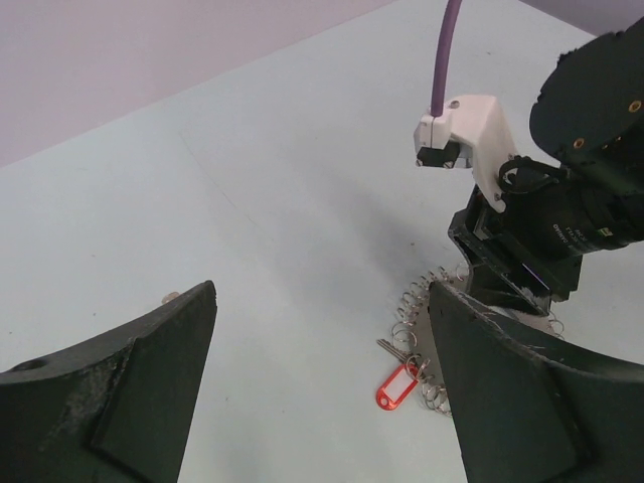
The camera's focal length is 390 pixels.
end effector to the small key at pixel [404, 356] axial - 3.0 inches
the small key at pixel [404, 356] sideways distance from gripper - right by 3.1 inches
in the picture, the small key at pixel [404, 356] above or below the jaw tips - below
